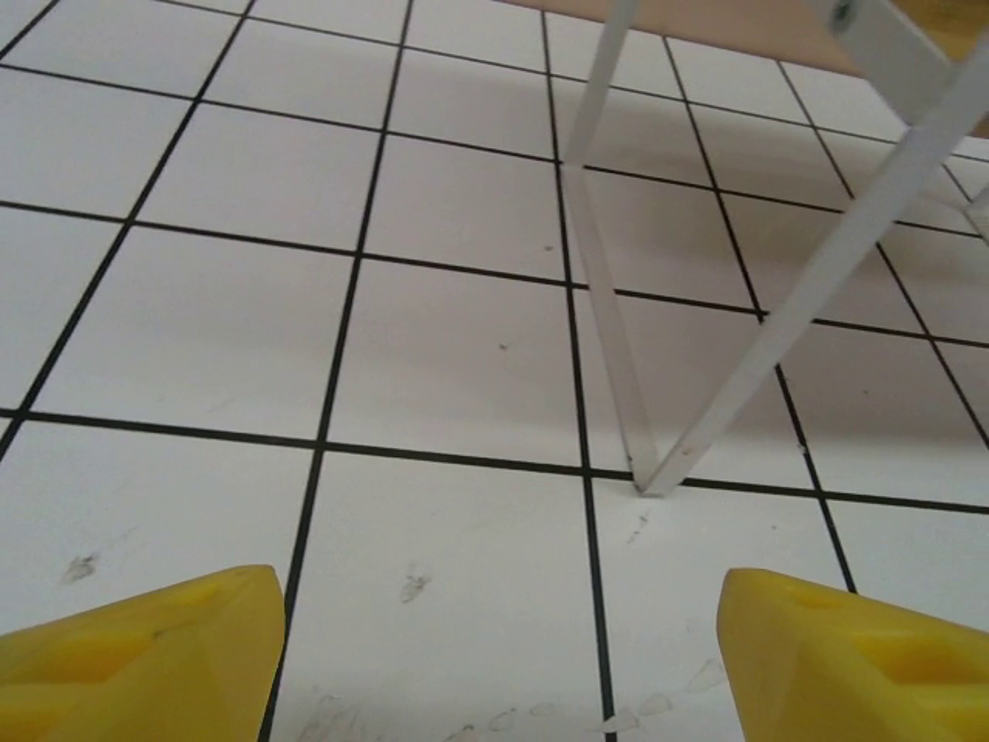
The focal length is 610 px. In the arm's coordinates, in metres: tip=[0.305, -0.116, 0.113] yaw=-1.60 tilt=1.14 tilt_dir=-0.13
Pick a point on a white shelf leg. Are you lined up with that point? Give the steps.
White shelf leg: pixel (924, 147)
Where the gripper would land if it went straight down: (421, 716)
Gap right in the image ~ 0.075 m
Gap up in the image ~ 0.077 m
Image right, in the arm's axes = (cos(yaw), sin(yaw)) = (cos(-1.60), sin(-1.60)) = (-0.029, -1.000)
Image up, in the arm's axes = (-sin(yaw), cos(yaw)) = (1.000, -0.029)
Move = gap right * image right + gap up * image up = 0.075 * (-0.029, -1.000) + 0.077 * (1.000, -0.029) = (0.075, -0.077) m
New position = tip + move = (0.305, -0.116) + (0.075, -0.077) = (0.380, -0.193) m
Distance to move = sqrt(0.075**2 + (-0.077)**2) = 0.107 m
Lined up (within 0.02 m)? 0.107 >= 0.02, so no
